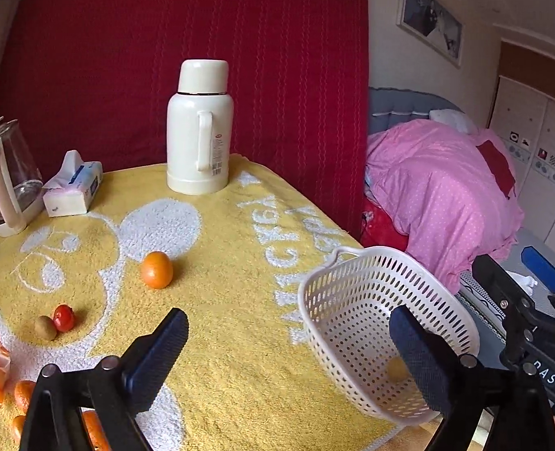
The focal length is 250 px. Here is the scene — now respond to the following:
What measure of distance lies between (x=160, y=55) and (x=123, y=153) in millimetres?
397

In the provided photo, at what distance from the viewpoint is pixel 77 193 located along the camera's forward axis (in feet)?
1.07

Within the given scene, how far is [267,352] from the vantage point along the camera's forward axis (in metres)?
0.22

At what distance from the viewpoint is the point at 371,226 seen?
1.30 m

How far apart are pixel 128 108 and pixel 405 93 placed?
1.70 m

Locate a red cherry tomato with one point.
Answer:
(64, 318)

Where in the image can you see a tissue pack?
[74,190]

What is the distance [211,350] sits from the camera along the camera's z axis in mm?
215

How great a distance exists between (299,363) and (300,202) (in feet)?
1.09

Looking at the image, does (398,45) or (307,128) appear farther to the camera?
(398,45)

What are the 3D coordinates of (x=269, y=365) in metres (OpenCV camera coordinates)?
(-0.008, 0.132, 0.212)

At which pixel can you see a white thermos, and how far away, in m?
(200,127), 0.357 m

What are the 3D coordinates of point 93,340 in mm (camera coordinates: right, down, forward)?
(-193, 116, 189)

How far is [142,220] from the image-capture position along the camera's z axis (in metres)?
0.36

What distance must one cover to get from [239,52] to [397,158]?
0.98 m

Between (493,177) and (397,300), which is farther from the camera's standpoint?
(493,177)

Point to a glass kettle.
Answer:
[5, 180]

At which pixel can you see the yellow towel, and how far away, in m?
[225,335], 0.232 m

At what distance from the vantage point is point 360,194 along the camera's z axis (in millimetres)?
1295

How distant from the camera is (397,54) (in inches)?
54.08

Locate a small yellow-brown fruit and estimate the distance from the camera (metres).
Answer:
(397, 369), 0.203 metres

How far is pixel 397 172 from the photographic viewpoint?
1180 mm

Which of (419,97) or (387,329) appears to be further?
(419,97)
